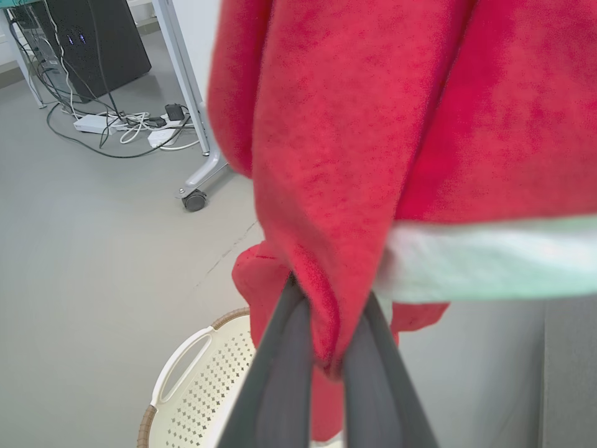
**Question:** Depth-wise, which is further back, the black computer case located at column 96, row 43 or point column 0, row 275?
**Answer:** The black computer case located at column 96, row 43 is the more distant one.

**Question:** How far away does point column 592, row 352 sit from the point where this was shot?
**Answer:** Its depth is about 27.8 centimeters.

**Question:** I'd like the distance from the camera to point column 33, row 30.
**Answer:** Roughly 134.4 centimeters from the viewpoint.

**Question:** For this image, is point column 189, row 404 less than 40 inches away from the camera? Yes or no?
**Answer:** Yes.

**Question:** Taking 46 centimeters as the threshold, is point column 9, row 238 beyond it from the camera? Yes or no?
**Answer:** Yes.

